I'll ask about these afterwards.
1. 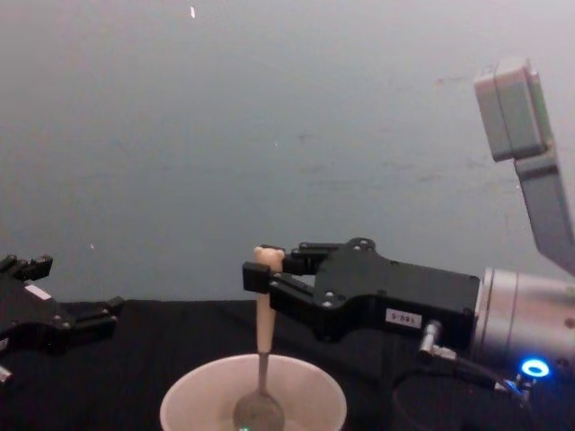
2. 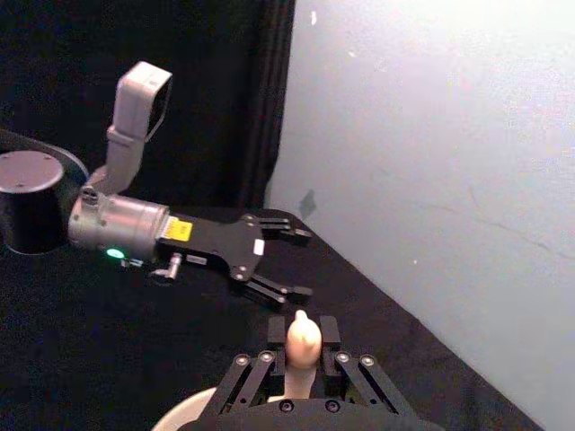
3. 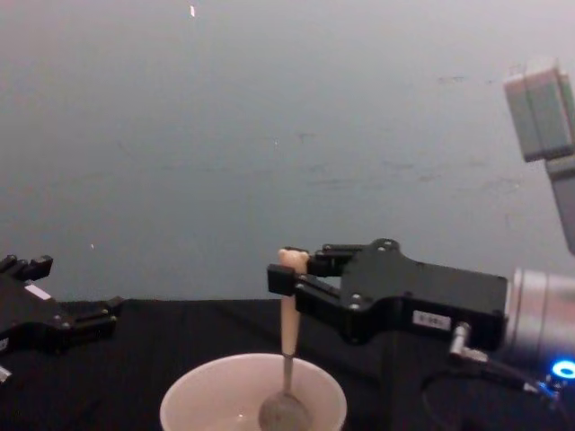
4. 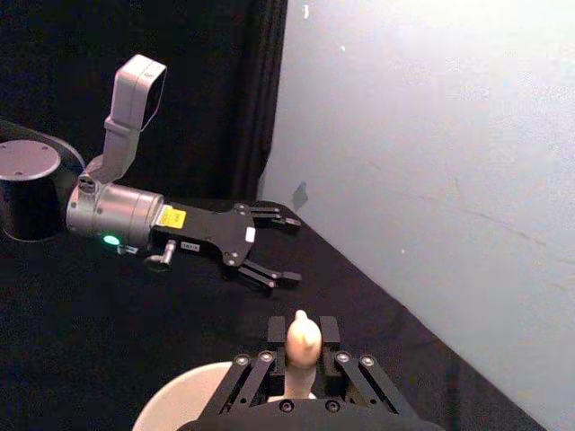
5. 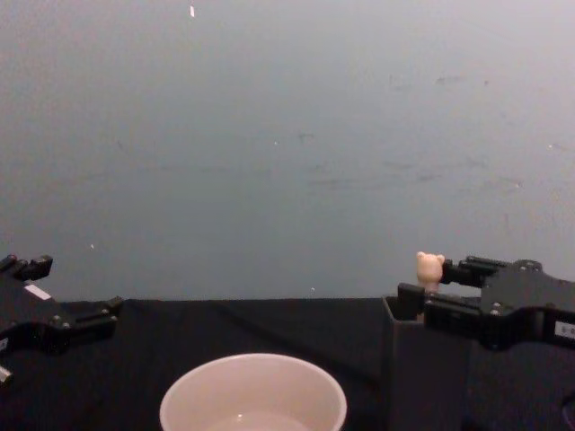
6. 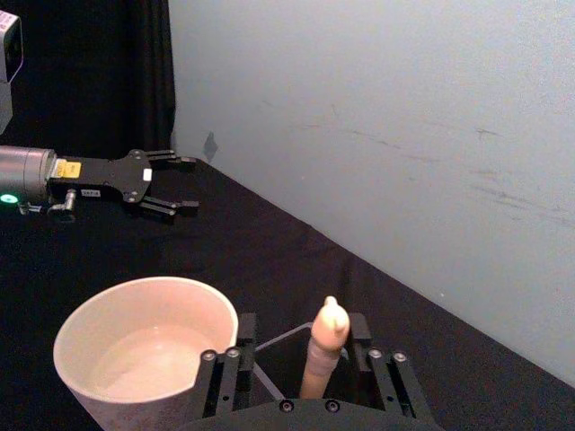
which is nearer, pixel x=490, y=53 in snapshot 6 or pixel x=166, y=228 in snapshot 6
Pixel x=490, y=53 in snapshot 6.

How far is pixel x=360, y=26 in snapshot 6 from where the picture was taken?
0.465 m.

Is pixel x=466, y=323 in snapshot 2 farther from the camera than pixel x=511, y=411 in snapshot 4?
Yes.

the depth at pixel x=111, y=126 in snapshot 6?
0.934 m.

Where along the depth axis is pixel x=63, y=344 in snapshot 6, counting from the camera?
0.252 m.

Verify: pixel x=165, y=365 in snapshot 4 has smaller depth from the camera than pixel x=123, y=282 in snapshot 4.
Yes.

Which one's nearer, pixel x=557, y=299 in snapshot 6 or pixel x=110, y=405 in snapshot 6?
Pixel x=110, y=405 in snapshot 6.

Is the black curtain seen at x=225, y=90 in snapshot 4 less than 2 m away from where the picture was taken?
Yes.

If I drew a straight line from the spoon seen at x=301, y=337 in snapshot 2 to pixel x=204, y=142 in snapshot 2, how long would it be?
0.837 m.

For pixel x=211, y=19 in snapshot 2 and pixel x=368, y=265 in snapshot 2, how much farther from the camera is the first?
0.189 m.

